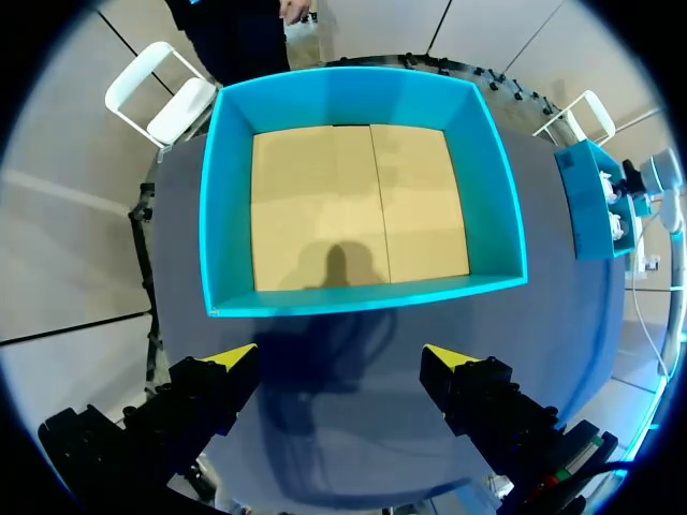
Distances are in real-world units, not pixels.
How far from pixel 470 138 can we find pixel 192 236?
0.499 m

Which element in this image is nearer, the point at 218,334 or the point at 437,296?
the point at 437,296

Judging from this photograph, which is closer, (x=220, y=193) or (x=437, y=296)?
(x=437, y=296)

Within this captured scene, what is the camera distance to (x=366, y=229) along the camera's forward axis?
0.346m

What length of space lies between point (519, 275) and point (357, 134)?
33.2 centimetres

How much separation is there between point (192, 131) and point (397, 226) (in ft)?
3.906

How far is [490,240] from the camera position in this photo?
0.282 metres

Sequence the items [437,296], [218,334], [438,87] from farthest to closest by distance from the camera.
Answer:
[218,334] → [438,87] → [437,296]

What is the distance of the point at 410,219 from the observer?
34.8cm

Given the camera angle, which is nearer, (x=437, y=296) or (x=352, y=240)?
(x=437, y=296)

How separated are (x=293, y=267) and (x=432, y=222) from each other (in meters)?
0.233

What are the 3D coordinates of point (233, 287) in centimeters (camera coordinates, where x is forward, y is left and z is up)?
(26.3, 13.6, -3.1)

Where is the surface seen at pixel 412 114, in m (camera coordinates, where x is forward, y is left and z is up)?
(0.316, -0.122, 0.255)

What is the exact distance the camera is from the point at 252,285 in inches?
13.02

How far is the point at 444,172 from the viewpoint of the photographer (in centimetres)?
35.1

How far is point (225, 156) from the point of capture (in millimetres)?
248

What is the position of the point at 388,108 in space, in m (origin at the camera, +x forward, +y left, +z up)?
(0.304, -0.076, 0.252)

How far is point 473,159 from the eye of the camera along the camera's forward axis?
0.932 feet

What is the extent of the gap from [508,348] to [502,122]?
0.518 metres

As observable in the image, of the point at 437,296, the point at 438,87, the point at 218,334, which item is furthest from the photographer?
the point at 218,334

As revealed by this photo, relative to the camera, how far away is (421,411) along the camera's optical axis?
34.3 cm

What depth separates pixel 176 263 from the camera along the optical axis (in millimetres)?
342

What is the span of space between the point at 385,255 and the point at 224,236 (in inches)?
9.13
